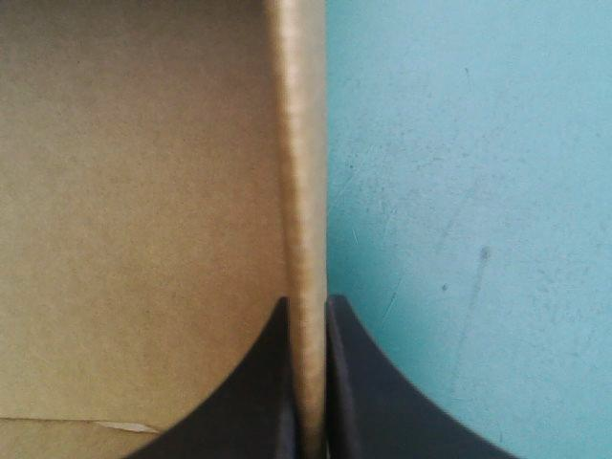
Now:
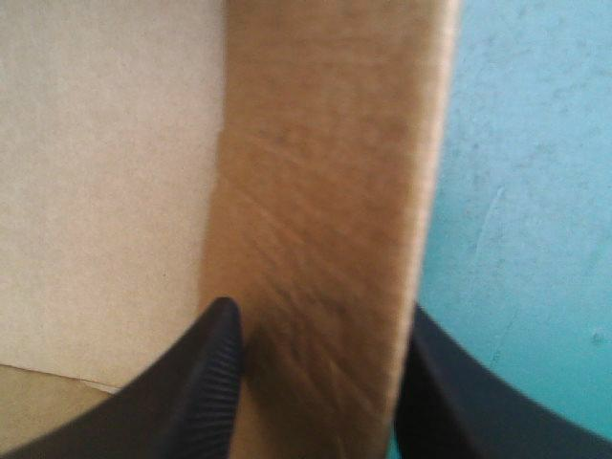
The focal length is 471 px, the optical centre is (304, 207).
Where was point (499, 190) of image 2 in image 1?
[394, 209]
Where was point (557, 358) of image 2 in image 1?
[425, 295]
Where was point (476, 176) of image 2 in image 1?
[383, 202]
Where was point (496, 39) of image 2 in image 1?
[391, 146]
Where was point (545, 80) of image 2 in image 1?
[412, 163]
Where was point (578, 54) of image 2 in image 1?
[425, 153]
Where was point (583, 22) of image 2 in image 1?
[427, 141]
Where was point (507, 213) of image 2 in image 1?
[397, 219]
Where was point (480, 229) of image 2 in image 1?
[385, 227]
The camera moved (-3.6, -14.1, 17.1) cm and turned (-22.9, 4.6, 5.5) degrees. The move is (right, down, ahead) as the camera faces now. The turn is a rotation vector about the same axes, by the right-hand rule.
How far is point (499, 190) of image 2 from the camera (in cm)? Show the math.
Match in image 1: (394, 209)
Lens distortion: small
With the camera's turn undone = (394, 209) rotated by (22.9, -4.6, -5.5) degrees = (351, 4)
Parallax in y = 4 - 190 = -186 px
Pixels from centre = 4 - 207 = -203 px
Depth = (focal length × move down - pixels from centre × move ahead) / parallax = (471 × (-14.1) - (-203) × 17.1) / (-186) = (-6641.1 - (-3471.3)) / (-186) = -3169.8 / (-186) = 17.0 cm
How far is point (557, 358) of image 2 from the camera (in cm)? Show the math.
Match in image 1: (425, 295)
Lens distortion: small
With the camera's turn undone = (425, 295) rotated by (22.9, -4.6, -5.5) degrees = (385, 94)
Parallax in y = 94 - 358 = -264 px
Pixels from centre = 94 - 207 = -113 px
Depth = (focal length × move down - pixels from centre × move ahead) / parallax = (471 × (-14.1) - (-113) × 17.1) / (-264) = (-6641.1 - (-1932.3)) / (-264) = -4708.8 / (-264) = 17.8 cm
